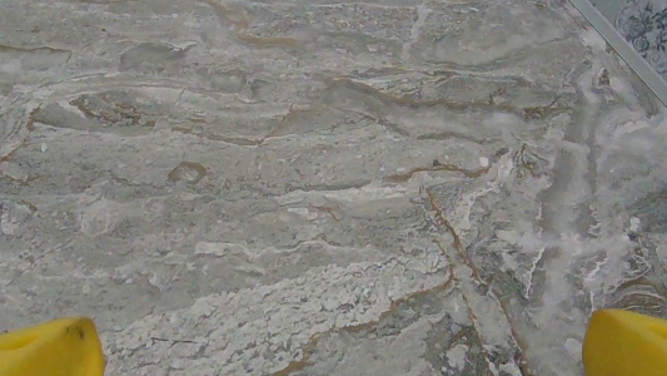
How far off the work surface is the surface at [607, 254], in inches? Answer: It's 0.0in up.
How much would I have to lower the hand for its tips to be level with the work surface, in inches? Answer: I'd estimate 2.5in.
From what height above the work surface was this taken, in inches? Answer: The camera is at 6.2in.
